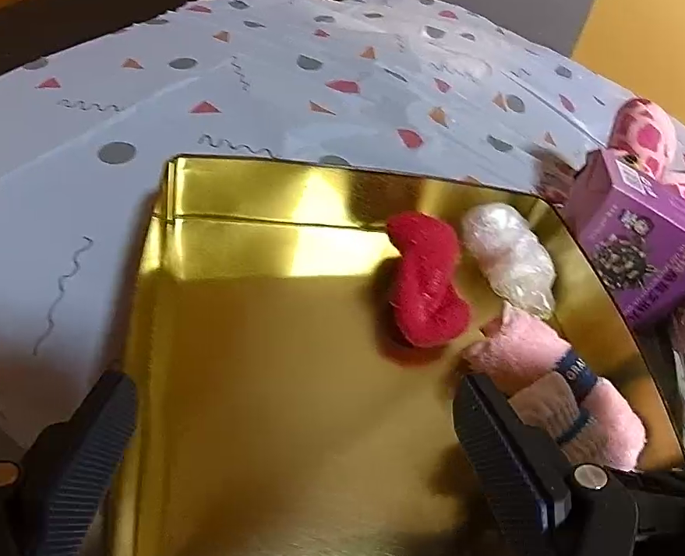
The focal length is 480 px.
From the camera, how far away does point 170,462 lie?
0.199 meters

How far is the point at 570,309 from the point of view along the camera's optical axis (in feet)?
1.046

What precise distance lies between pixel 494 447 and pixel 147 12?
0.695m

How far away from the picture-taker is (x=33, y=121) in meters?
0.341

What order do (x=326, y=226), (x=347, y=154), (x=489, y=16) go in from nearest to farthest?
1. (x=326, y=226)
2. (x=347, y=154)
3. (x=489, y=16)

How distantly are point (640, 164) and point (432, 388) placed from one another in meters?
0.292

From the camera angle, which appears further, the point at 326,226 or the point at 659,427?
the point at 326,226

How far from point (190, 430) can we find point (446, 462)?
132mm

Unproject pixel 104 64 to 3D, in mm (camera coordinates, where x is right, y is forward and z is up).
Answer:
(-255, 435, 231)

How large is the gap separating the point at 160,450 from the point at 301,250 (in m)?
0.159

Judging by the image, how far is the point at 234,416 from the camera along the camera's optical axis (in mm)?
225

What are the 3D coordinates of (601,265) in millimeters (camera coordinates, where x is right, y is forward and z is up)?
(194, 321, 6)

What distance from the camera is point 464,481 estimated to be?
0.760ft

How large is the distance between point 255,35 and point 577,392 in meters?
0.545

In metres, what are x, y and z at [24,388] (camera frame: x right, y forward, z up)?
(-0.163, 0.205, -0.061)

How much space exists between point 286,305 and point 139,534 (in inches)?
6.06

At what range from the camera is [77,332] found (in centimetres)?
23.0

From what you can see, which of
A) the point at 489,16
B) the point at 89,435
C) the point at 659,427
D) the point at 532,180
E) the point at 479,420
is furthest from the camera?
the point at 489,16

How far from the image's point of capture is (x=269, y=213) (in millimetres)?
315

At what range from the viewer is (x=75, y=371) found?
21.7cm

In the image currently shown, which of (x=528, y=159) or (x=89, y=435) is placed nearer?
(x=89, y=435)

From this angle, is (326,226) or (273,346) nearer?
(273,346)

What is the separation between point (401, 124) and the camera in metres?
0.461
